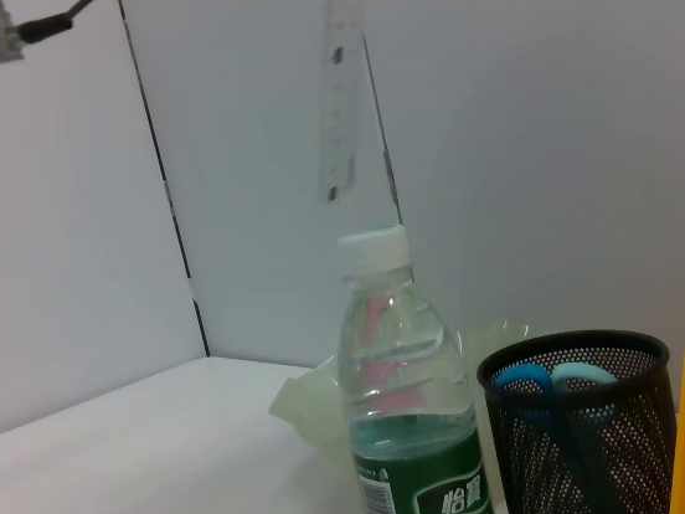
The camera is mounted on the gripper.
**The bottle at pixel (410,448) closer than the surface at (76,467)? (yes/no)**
Yes.

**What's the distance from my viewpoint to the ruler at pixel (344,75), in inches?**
25.8 in.

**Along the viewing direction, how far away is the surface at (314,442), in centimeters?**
50.2 cm.

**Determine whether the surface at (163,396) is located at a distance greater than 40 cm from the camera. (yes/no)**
Yes.

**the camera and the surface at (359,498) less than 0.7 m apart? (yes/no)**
Yes.

